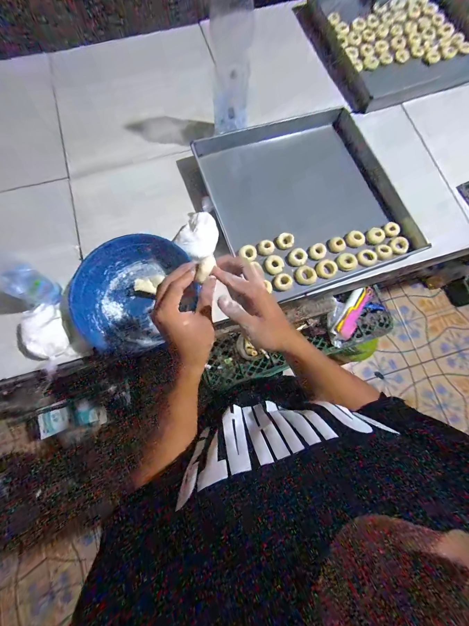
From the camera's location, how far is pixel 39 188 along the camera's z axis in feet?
1.929

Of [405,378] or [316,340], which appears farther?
[405,378]

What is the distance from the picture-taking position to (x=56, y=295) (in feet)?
1.776

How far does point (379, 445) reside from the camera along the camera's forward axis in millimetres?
269

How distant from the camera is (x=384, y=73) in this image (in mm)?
780

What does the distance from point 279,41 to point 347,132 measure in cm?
41.0

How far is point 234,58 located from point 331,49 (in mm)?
311

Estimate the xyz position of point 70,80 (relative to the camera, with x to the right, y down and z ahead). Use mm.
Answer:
(-374, -530, 561)

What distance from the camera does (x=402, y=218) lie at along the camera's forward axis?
0.626 metres

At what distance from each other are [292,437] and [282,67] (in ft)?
3.622

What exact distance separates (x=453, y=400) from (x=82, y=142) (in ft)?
6.960

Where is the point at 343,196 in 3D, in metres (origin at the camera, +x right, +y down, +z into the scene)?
(0.342, -0.362, 0.766)

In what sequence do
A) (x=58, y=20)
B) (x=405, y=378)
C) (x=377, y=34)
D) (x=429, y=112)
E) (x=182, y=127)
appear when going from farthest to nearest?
(x=405, y=378) → (x=429, y=112) → (x=377, y=34) → (x=182, y=127) → (x=58, y=20)

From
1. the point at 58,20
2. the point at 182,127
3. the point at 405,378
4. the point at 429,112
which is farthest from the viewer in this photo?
the point at 405,378

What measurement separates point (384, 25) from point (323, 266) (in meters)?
0.850

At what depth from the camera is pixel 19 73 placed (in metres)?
0.505

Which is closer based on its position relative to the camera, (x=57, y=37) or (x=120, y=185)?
(x=57, y=37)

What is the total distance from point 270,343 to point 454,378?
1790mm

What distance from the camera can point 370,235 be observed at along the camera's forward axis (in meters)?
0.621

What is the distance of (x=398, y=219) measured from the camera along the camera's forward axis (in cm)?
63.5

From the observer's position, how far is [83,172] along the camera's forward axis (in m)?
0.647

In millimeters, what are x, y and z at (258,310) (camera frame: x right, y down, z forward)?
(34, -4, 337)

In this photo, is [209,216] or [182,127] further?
[182,127]
